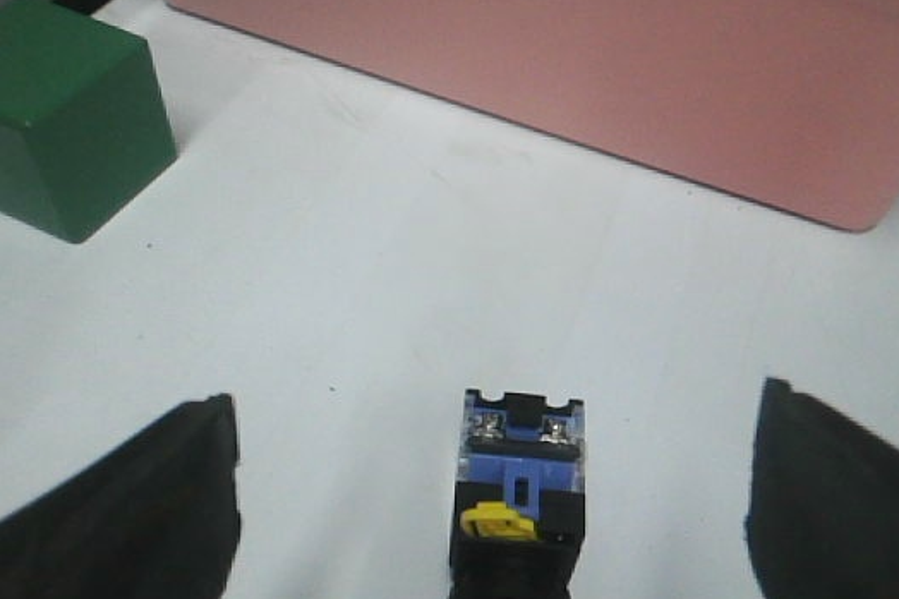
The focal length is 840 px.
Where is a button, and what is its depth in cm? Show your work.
Pixel: (513, 553)
Edge pixels: (450, 547), (579, 556)
Apparent span = √((579 − 450)² + (556 − 547)²) = 129 px
Physical span ≈ 2.8 cm
Distance from the camera = focal length × physical span ÷ apparent span = 840 × 2.8 ÷ 129 = 18.2 cm
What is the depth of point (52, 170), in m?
0.235
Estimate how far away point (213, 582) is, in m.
0.106
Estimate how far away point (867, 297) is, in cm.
27.6
